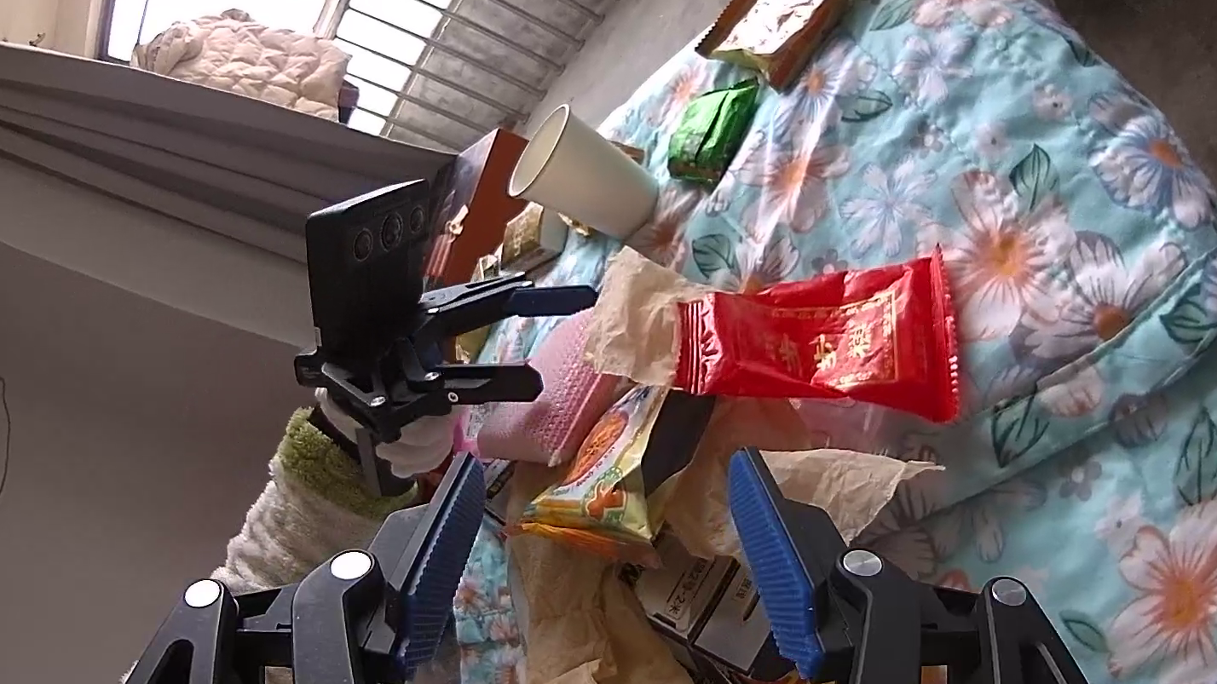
**Question:** Wiping the photo from its left edge toward its right edge, which gets reached sooner, the cup or the packet seen at (874, 337)?
**Answer:** the cup

**Question:** If one person said the packet seen at (874, 337) is left of the cup and another said the cup is left of the packet seen at (874, 337), which claim would be right, the second claim or the first claim?
**Answer:** the second claim

**Question:** To make the green wrapper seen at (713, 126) as far from the camera as the packet seen at (874, 337), which way would the green wrapper need to move, toward the camera or away from the camera?
**Answer:** toward the camera

**Question:** Suppose the cup were placed in the packet seen at (874, 337)'s spot. Would it appear smaller in the camera image than it does now?
**Answer:** no

